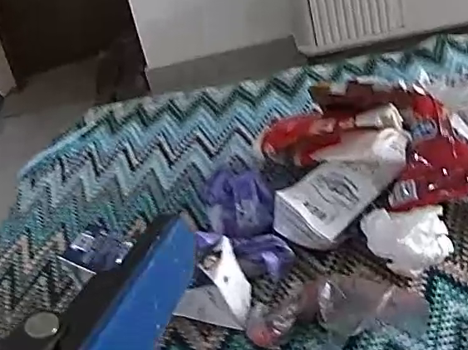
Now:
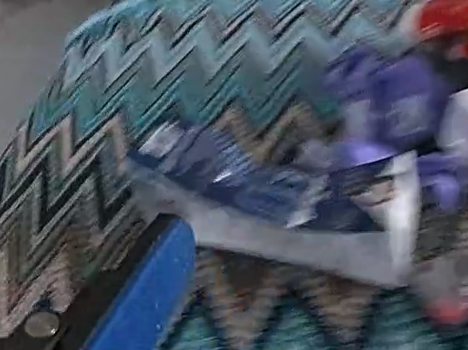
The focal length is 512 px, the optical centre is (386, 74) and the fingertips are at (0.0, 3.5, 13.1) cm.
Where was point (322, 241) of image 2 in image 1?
[190, 300]
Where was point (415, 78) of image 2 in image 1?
[249, 185]
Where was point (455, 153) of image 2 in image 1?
[282, 235]
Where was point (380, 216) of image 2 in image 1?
[214, 279]
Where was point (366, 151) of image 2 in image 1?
[210, 238]
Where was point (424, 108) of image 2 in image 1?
[257, 205]
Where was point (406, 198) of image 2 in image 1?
[227, 266]
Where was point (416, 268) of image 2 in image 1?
[248, 314]
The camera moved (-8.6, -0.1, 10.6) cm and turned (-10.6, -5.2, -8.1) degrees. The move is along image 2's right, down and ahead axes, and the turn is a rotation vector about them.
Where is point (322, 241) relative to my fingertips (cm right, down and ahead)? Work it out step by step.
In image 1: (190, 300)
Lens distortion: too large to triangulate
Estimated depth: about 19.3 cm
Right of the camera: about -2.5 cm
Down from the camera: about 6.6 cm
From the fingertips = (right, down, depth) - fingertips = (-2.5, 6.6, 19.3) - (0.0, 3.5, 13.1) = (-2.5, 3.1, 6.2) cm
Between the fingers? no
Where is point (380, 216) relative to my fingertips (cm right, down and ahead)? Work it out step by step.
In image 1: (214, 279)
Lens distortion: too large to triangulate
Estimated depth: about 18.6 cm
Right of the camera = (x - centre x) * depth / focal length = (380 - 386) * 18.6 / 512 = -0.2 cm
Down from the camera = (y - centre y) * depth / focal length = (216 - 74) * 18.6 / 512 = 5.2 cm
From the fingertips = (right, down, depth) - fingertips = (-0.2, 5.2, 18.6) - (0.0, 3.5, 13.1) = (-0.2, 1.7, 5.5) cm
Between the fingers? no
